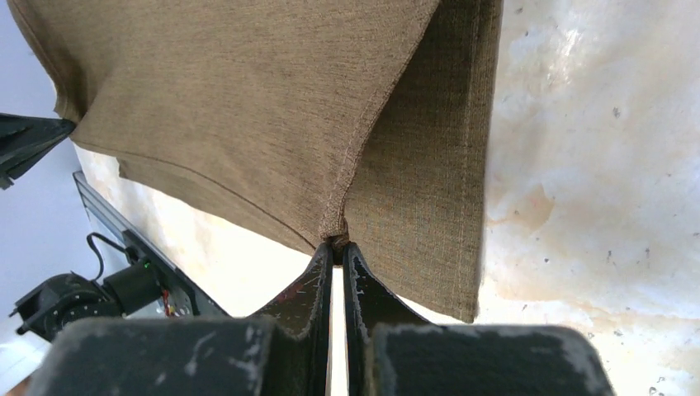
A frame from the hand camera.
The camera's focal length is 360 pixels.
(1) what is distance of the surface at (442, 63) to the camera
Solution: 14.8 cm
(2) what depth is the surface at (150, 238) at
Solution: 50.8 cm
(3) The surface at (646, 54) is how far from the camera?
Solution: 10.8 cm
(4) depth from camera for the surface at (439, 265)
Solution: 18.8 cm
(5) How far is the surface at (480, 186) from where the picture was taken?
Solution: 15.9 cm
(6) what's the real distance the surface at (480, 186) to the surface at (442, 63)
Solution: 5.5 cm
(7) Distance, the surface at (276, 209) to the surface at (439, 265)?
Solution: 11.8 cm
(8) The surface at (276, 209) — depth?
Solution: 24.8 cm
